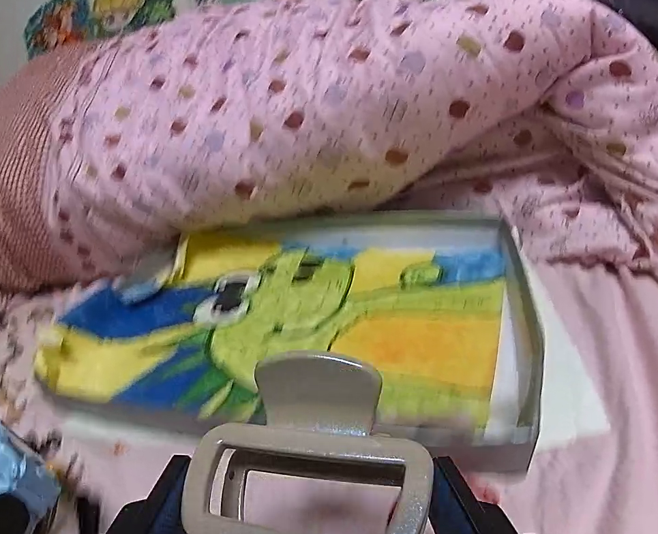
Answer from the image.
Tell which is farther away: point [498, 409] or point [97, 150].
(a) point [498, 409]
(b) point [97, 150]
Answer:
b
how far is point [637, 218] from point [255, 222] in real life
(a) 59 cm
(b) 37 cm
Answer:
b
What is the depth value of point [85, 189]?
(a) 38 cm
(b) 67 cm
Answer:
a
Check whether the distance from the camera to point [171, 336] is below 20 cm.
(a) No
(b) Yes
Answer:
a
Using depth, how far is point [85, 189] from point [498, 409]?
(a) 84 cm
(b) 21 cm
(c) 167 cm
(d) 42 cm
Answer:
d
